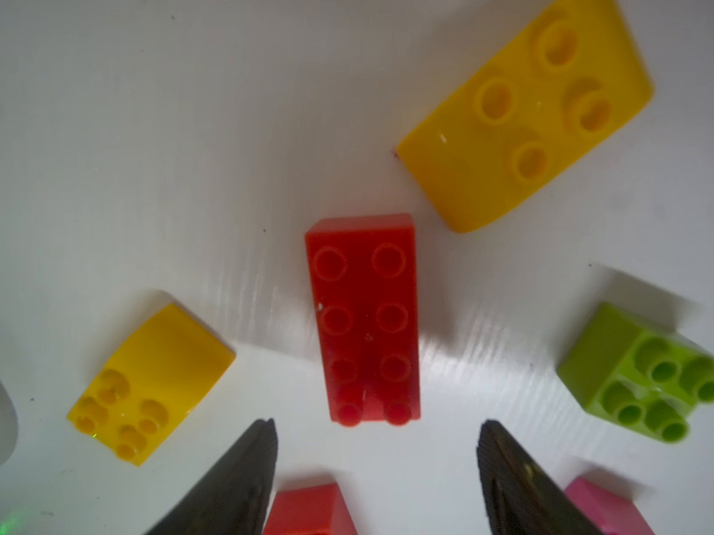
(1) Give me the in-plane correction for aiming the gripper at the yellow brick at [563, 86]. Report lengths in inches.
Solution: 1.7 right; 3.6 up
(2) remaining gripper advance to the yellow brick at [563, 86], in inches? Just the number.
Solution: 0.7
